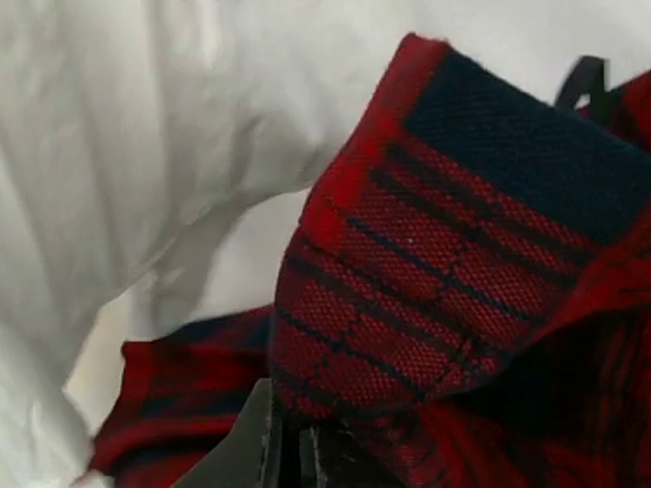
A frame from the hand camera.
Depth of the point at (577, 276) from the viewer? Answer in millimetres. Just the number. 115
Report the point-to-point distance between the point at (606, 255) and the plaid cloth at (514, 239). Answer in millimetres. Just the number. 15
For this image, determine the depth of the plaid cloth at (514, 239). Answer in millimetres. Just the number. 116
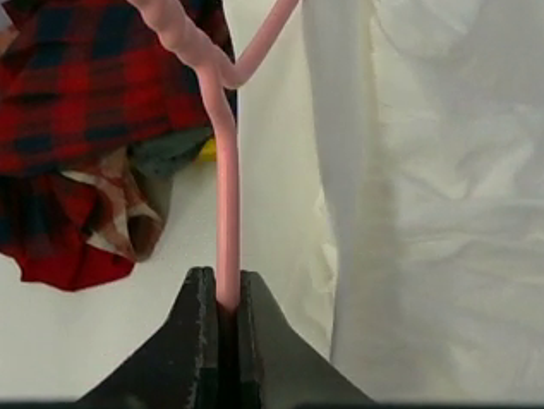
Depth of the point at (186, 200) from the viewer? Answer in millimetres. Just the number. 766
Report the point-to-point distance between the point at (132, 392) and the point at (292, 353). Answer in millimetres. Just the number. 25
For this image, determine the depth of the point at (132, 392). Answer in millimetres. Just the number. 81
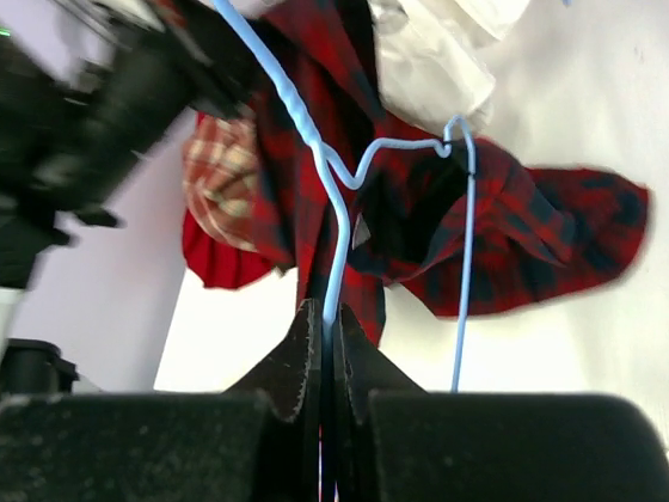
Depth of the point at (501, 347) from the viewer? Answer in millimetres. Just the number. 576
Report the point-to-point distance between the point at (576, 238) and the point at (501, 347). Answer in millimetres. Just the number. 157
For this image, determine the depth of the point at (126, 362). Answer in millimetres. Just the number. 950
